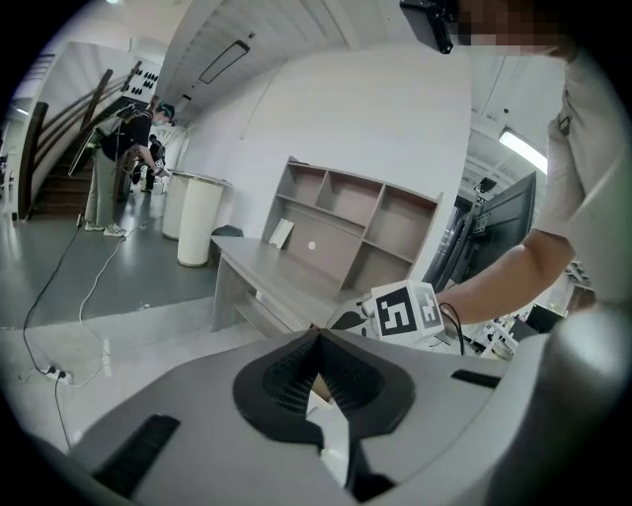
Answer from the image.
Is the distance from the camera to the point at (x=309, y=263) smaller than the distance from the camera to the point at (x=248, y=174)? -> Yep
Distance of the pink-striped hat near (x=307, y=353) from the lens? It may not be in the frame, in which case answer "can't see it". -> can't see it
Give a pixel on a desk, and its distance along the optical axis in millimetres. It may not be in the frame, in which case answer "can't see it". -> (x=268, y=282), 599 mm
